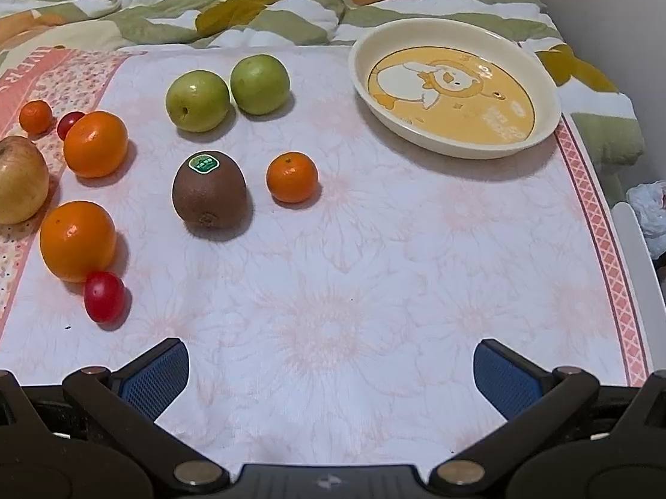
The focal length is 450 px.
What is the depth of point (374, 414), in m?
0.250
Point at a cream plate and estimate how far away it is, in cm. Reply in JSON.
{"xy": [454, 87], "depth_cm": 41.0}
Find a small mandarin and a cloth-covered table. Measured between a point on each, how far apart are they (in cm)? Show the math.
Small mandarin: at (292, 178), depth ≈ 31.7 cm
Cloth-covered table: at (382, 289), depth ≈ 29.8 cm
Offset in the image plane ≈ 9.8 cm
Depth offset = 31.7 - 29.8 = 1.9 cm
Distance = √(offset in the image plane² + depth offset²) = √(9.8² + 1.9²) = 10.0 cm
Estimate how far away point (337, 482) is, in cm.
5.6
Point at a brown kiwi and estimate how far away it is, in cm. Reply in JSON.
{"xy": [208, 190], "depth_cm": 29.3}
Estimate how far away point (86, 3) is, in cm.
86.0
